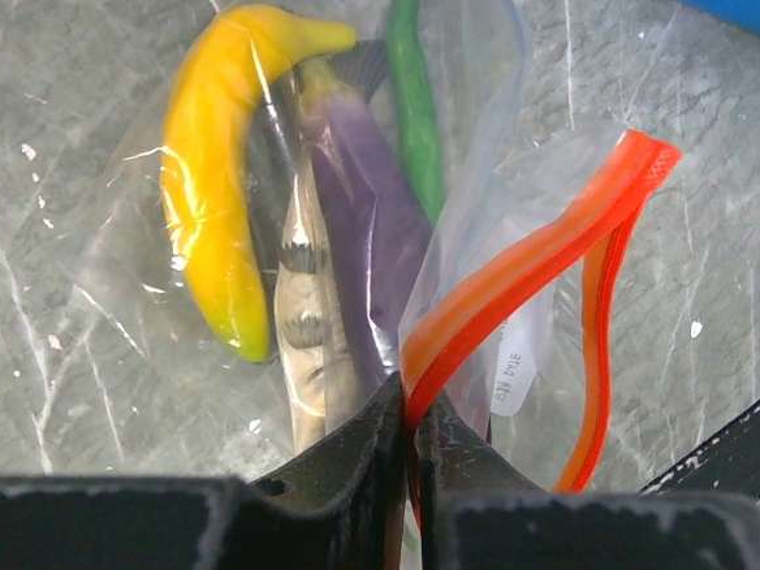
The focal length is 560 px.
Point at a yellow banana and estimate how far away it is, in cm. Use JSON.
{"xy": [257, 39], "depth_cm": 24.0}
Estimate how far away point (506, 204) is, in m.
0.31
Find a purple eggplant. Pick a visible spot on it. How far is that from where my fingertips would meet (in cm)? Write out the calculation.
Where the fingertips would meet: at (414, 382), depth ≈ 14.9 cm
Purple eggplant: at (375, 217), depth ≈ 28.6 cm
Ahead = object depth - fingertip depth = 28.6 - 14.9 = 13.7 cm
Right of the fingertips ≈ -2.5 cm
Down from the fingertips ≈ -6.7 cm
Total distance = sqrt(ahead^2 + right^2 + down^2) = sqrt(13.7^2 + (-2.5)^2 + (-6.7)^2) = 15.5 cm
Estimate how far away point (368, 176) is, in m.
0.28
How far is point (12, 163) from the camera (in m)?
0.23
